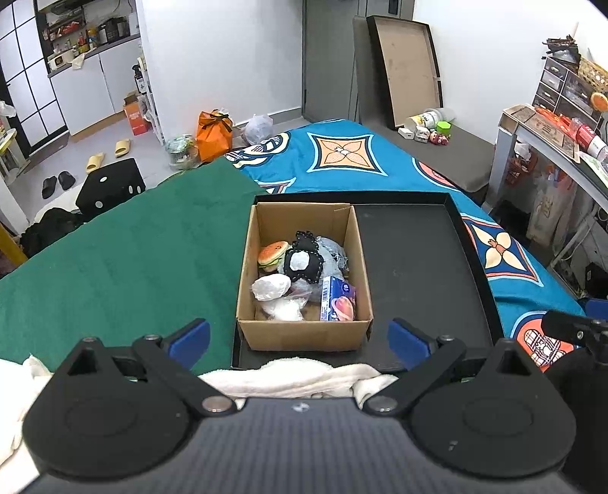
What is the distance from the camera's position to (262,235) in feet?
1.553

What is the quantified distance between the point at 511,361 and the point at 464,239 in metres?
0.486

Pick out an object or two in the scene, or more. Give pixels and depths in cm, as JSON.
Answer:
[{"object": "tissue pack", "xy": [338, 300], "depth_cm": 34.9}, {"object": "green cloth", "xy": [133, 258], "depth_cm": 49.5}, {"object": "black tray", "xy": [422, 273], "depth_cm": 45.9}, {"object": "black-and-white plush", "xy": [303, 262], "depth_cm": 37.6}, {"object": "blue patterned cover", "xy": [361, 160], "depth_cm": 67.3}, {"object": "burger toy", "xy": [273, 255], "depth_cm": 42.5}]

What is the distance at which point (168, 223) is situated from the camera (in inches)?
21.73

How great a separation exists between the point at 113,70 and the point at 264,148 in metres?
2.197

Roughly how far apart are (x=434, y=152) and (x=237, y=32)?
126.3 centimetres

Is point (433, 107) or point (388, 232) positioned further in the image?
point (433, 107)

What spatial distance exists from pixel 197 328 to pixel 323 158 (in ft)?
2.090

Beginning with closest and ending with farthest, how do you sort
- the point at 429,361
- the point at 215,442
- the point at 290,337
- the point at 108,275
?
the point at 215,442 → the point at 429,361 → the point at 290,337 → the point at 108,275

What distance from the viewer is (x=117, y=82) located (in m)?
1.755

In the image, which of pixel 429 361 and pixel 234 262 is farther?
pixel 234 262

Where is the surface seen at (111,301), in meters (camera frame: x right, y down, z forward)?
(-0.351, 0.088, 0.438)

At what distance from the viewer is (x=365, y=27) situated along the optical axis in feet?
2.207

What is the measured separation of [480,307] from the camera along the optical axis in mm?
413

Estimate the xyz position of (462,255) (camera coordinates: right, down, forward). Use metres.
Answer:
(0.313, 0.003, 0.480)

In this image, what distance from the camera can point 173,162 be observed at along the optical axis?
1.384 meters

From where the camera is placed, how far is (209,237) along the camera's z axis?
1.725 ft

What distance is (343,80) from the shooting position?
1.357 metres
